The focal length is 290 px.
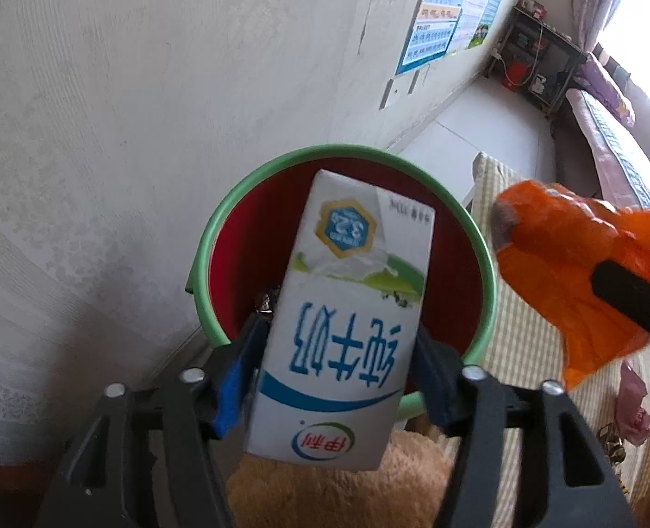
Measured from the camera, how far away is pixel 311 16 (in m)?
0.244

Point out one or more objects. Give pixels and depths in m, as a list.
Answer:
- white rectangular milk carton [337, 326]: 0.095 m

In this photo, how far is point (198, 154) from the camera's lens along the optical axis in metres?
0.277

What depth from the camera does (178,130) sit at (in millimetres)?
232

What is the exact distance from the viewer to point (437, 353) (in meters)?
0.089

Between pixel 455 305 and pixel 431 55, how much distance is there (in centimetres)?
76.7

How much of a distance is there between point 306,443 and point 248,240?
22.7cm

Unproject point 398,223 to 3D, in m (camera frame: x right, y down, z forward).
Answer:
(0.028, -0.015, 0.107)

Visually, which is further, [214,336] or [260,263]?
[260,263]

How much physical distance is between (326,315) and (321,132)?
1.482ft

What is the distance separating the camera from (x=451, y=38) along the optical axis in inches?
25.54

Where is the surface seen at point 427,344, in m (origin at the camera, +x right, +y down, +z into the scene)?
(0.036, 0.029, 0.095)

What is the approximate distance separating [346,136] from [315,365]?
56.6 cm

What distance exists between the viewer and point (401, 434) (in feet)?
0.567

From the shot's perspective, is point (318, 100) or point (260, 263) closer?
point (260, 263)

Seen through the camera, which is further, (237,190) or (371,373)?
(237,190)

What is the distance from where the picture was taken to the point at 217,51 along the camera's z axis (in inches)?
7.80

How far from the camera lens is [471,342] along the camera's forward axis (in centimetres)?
18.0
